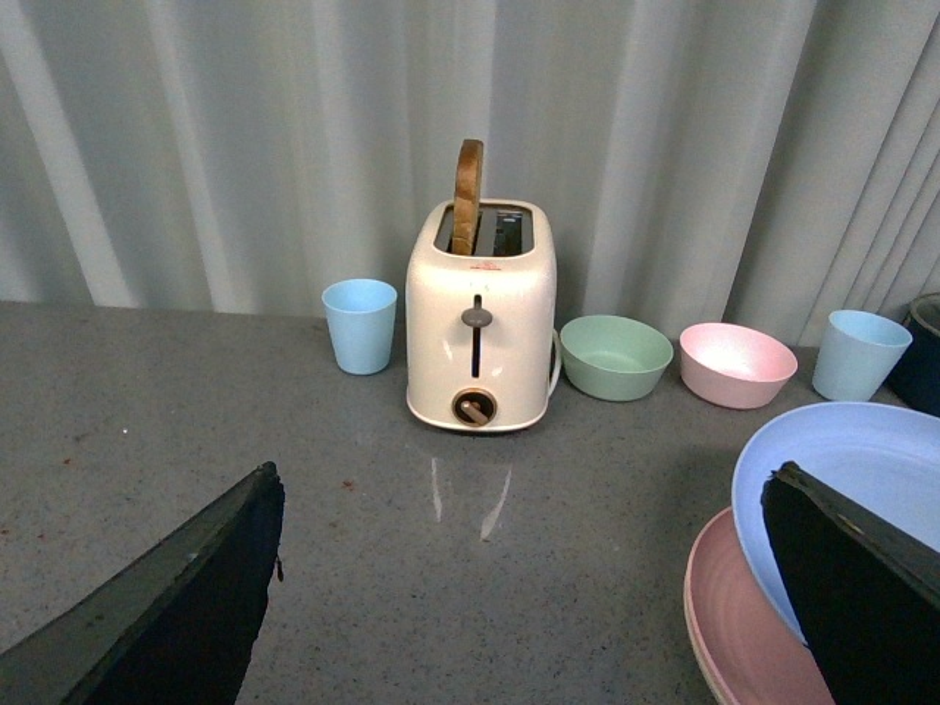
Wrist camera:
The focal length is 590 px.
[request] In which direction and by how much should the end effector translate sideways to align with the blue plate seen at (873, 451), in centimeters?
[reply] Looks like 28 centimeters right.
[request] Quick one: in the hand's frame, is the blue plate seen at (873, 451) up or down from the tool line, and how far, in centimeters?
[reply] Move 19 centimeters down.
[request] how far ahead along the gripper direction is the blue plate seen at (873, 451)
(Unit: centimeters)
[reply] That'd be 24 centimeters.
